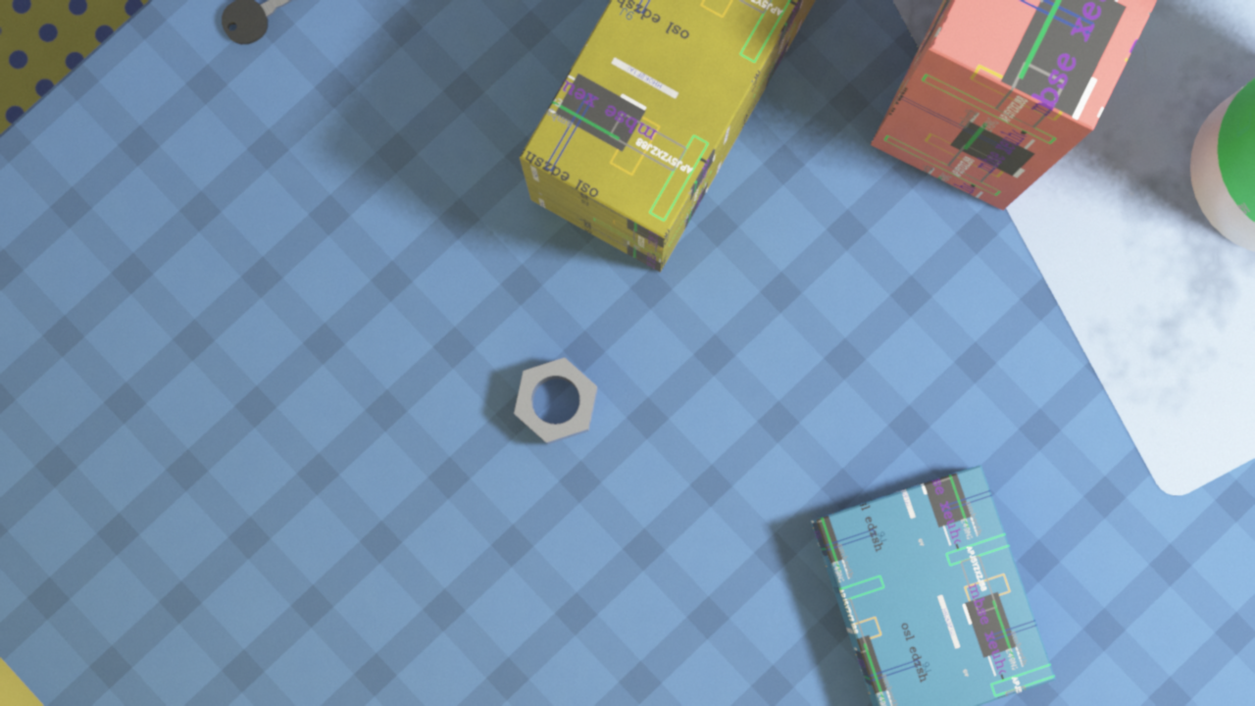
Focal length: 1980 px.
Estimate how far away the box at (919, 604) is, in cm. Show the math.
Actual span ~ 7.4 cm
Endpoints: (847, 629), (1016, 571)
Apparent span = sqrt((1016 - 847)**2 + (629 - 571)**2) = 179 px
Depth = focal length * actual span / apparent span = 1980 * 7.4 / 179 = 81.9 cm
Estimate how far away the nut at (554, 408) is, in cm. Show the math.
Actual span ~ 3.7 cm
Endpoints: (547, 442), (565, 358)
Apparent span = sqrt((565 - 547)**2 + (442 - 358)**2) = 86 px
Depth = focal length * actual span / apparent span = 1980 * 3.7 / 86 = 85.2 cm
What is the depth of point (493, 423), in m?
0.86
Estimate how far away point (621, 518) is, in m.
0.85
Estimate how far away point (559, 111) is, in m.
0.77
